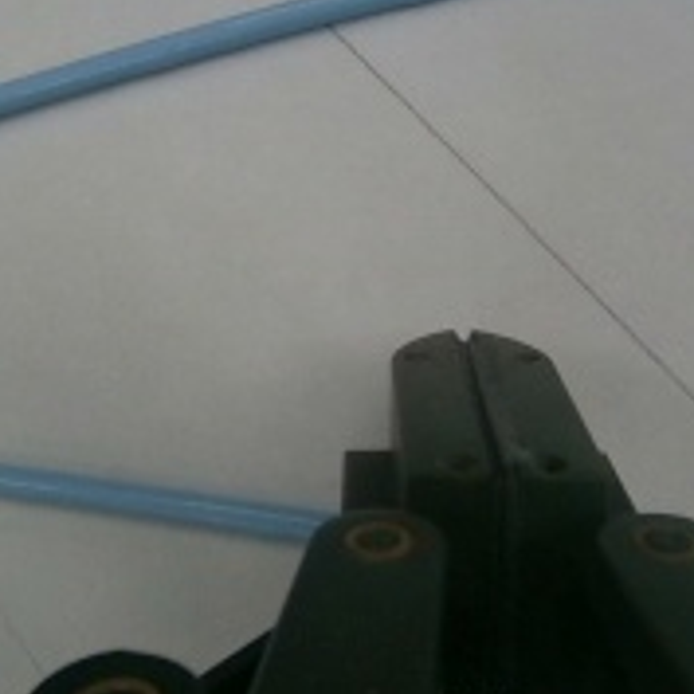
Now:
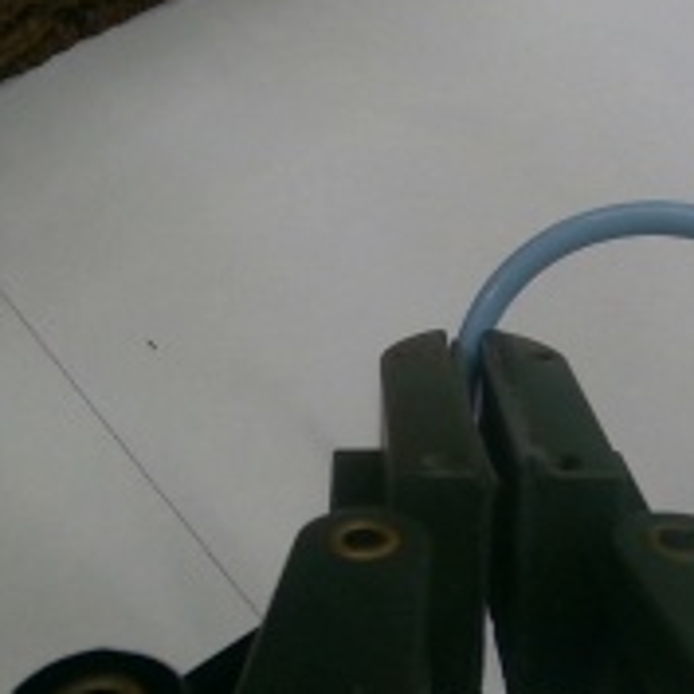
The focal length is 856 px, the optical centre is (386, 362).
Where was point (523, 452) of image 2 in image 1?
on the gripper
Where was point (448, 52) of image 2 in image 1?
out of view
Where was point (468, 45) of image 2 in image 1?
out of view
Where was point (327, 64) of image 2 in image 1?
out of view
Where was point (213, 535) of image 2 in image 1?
out of view
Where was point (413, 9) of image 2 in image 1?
out of view
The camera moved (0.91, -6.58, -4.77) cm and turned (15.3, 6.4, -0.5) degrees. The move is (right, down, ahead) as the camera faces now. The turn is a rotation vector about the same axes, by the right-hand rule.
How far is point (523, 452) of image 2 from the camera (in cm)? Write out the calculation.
In image 1: it moves with the camera, so can't triangulate
Depth by eye: about 7.5 cm
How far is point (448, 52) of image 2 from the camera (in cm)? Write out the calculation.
In image 1: out of view, so can't triangulate
Depth by eye: about 26.6 cm
